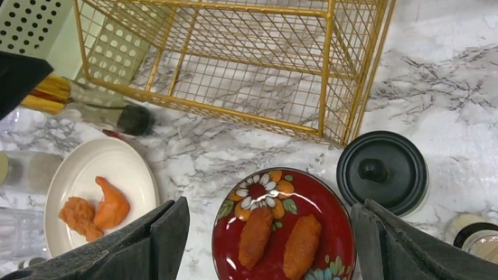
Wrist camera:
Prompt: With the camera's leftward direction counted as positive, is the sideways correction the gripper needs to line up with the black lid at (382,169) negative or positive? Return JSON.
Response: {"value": "negative"}

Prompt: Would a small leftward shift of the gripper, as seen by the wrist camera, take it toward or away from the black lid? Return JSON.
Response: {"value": "away from"}

